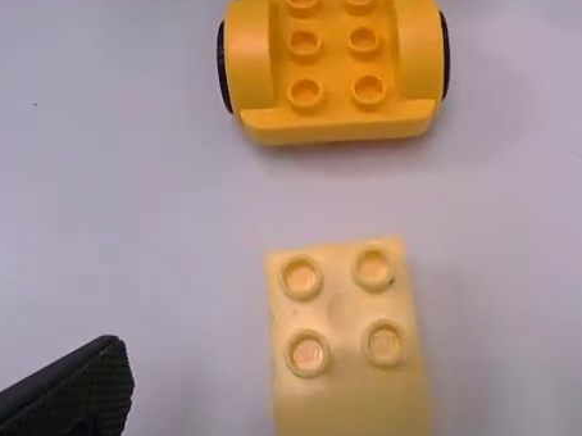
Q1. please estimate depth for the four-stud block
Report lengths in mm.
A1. 105

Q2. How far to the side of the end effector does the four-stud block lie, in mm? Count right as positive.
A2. -5

